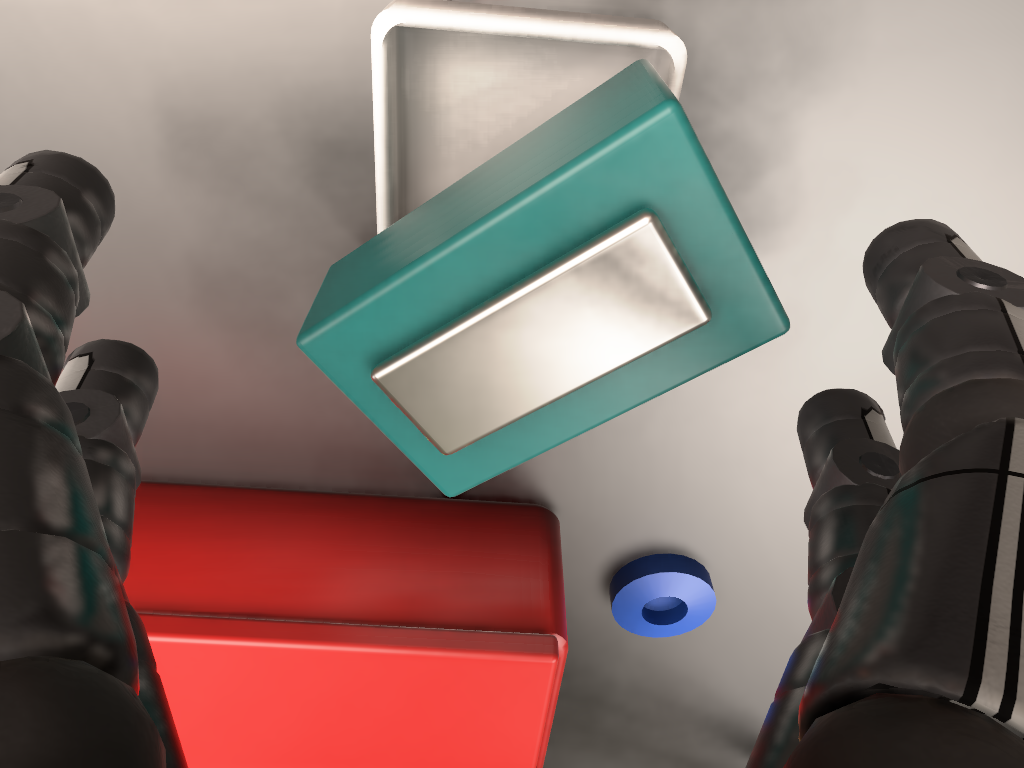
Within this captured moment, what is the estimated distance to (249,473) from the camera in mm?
220

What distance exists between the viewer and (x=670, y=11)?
0.145m

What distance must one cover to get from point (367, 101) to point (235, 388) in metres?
0.091

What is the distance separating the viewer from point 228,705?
19.0 cm

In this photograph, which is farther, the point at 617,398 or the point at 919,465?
the point at 617,398

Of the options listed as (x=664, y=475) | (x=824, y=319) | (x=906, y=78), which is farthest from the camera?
(x=664, y=475)

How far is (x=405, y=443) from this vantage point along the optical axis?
0.480 ft

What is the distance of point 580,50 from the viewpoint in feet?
0.479

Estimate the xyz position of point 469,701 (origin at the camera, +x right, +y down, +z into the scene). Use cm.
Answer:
(-1.1, 8.4, 18.8)

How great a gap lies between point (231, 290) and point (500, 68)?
0.089 metres

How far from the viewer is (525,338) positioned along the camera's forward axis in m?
0.127

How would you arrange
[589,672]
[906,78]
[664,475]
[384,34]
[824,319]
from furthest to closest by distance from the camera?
[589,672] > [664,475] > [824,319] > [906,78] > [384,34]

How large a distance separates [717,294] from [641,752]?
0.873 feet

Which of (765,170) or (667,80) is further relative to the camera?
(765,170)

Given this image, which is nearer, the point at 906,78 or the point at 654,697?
the point at 906,78

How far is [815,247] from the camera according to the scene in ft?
0.576

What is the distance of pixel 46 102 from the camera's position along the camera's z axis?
15.6 centimetres

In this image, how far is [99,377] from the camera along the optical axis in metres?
0.128

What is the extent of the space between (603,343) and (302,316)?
9.5cm

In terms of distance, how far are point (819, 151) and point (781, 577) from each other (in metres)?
0.151

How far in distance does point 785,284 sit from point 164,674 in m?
0.188

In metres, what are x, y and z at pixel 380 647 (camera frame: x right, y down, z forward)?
(-0.033, 0.065, 0.176)

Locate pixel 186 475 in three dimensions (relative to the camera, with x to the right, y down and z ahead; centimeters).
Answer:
(-10.2, 2.9, 22.1)
